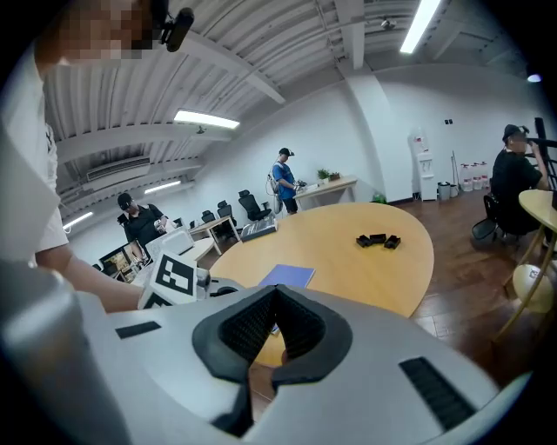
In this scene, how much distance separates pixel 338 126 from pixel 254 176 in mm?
2340

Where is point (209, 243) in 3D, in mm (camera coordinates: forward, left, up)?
(1181, 643, -223)

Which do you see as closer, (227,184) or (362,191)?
(362,191)

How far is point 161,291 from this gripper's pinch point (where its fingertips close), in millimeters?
126

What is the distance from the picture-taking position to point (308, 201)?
2996 millimetres

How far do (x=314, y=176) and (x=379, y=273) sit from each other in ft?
9.147

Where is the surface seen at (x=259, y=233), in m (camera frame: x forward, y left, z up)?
(0.860, 0.107, -0.083)

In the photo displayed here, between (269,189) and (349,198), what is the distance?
1948 millimetres

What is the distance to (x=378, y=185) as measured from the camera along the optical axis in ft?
7.205

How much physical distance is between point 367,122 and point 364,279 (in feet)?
8.917

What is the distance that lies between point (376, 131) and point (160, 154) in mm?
4821

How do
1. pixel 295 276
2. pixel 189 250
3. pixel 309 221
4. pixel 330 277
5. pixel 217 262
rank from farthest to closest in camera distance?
pixel 189 250, pixel 309 221, pixel 217 262, pixel 295 276, pixel 330 277

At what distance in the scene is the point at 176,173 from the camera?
13.802ft

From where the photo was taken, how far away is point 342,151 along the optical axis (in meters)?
2.273

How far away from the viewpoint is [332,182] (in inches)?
82.99

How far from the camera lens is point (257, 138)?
115.25 inches

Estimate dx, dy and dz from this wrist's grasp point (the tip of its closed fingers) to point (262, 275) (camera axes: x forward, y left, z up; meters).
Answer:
(0.338, 0.041, -0.143)

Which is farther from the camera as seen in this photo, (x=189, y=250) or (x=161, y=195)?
(x=161, y=195)

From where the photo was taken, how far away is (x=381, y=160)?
183.9cm

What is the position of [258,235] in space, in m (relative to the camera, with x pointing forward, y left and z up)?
(0.863, 0.113, -0.095)

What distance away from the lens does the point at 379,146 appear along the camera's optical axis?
1768mm

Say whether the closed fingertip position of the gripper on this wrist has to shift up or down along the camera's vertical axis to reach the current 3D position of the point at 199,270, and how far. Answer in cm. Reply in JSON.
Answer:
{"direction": "down", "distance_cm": 2.6}

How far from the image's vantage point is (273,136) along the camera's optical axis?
2732 millimetres

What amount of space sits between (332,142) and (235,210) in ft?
11.190

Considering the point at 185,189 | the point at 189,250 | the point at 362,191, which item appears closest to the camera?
the point at 189,250

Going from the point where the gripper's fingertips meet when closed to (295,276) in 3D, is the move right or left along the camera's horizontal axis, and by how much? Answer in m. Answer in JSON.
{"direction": "right", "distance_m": 0.066}

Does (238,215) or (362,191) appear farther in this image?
(238,215)
